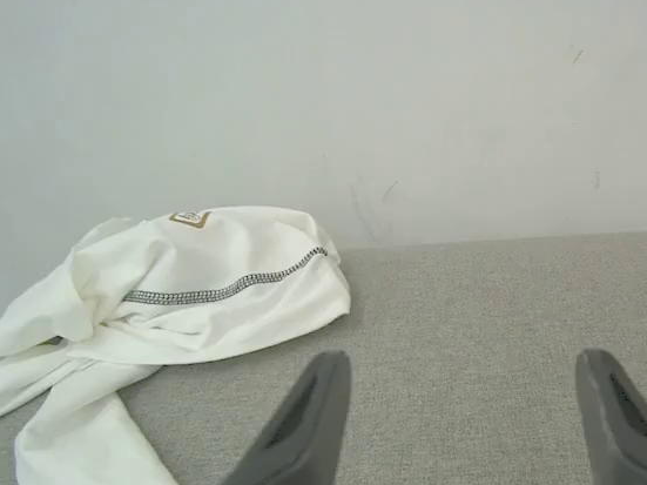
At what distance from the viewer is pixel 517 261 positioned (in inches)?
16.87

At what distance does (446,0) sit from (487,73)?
0.08 meters

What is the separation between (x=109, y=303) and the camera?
409 mm

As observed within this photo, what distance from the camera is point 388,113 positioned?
600mm

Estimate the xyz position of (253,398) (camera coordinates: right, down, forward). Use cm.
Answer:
(-3.9, 9.0, 34.5)

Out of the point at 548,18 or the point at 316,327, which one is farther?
the point at 548,18

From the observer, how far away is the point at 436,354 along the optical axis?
0.34 m

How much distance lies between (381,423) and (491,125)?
0.38 m

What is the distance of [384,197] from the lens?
25.53 inches

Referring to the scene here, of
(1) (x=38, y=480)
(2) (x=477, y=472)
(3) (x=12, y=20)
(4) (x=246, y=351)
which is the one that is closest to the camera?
(2) (x=477, y=472)

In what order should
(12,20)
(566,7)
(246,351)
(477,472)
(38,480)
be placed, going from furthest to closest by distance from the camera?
(12,20)
(566,7)
(246,351)
(38,480)
(477,472)

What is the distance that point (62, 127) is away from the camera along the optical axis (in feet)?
2.23

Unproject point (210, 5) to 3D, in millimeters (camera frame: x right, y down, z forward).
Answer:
(-98, -215, 586)

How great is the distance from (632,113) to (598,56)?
7.0 centimetres

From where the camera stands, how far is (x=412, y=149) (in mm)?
613

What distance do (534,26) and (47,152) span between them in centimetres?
51.5

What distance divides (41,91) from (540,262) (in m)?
0.52

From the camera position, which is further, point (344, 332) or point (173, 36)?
point (173, 36)

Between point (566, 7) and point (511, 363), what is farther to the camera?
point (566, 7)

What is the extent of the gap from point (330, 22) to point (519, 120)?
20.3cm

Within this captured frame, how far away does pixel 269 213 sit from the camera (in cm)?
45.4

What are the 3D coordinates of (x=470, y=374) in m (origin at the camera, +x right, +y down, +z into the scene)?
(0.081, 0.075, 0.315)

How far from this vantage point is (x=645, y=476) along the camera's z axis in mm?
62
